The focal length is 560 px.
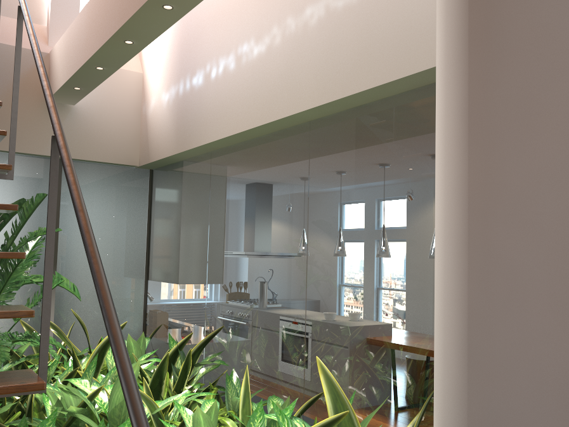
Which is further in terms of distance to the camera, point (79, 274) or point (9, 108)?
point (79, 274)

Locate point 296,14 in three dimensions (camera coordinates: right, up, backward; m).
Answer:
(0.06, 1.05, -2.99)

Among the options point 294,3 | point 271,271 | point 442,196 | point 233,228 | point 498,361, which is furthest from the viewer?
point 233,228

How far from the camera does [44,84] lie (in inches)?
69.5

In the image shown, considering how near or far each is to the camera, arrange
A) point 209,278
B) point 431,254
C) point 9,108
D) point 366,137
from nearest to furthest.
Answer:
point 431,254 → point 366,137 → point 209,278 → point 9,108

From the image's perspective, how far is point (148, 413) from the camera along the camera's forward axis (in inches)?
108

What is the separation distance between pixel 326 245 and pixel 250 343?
3.10ft

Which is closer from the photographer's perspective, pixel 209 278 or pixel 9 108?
pixel 209 278

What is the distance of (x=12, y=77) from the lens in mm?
4382

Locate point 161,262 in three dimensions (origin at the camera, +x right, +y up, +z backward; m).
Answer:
(-1.03, -0.41, -4.72)

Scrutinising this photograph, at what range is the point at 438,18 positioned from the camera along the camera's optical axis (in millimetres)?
1113

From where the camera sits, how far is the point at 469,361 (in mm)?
960

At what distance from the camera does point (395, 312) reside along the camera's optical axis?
2.45 metres

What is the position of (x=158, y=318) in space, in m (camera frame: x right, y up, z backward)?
(-1.05, -0.88, -4.70)

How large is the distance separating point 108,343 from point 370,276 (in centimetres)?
172

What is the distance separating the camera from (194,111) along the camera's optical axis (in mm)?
4000

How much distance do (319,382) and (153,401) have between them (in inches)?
32.3

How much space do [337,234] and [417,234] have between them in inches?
21.1

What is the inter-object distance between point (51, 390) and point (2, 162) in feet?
8.08

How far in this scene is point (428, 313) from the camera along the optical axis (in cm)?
229

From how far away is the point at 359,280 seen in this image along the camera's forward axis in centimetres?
265

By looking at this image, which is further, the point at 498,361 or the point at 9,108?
the point at 9,108

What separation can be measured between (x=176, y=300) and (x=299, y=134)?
6.34 feet
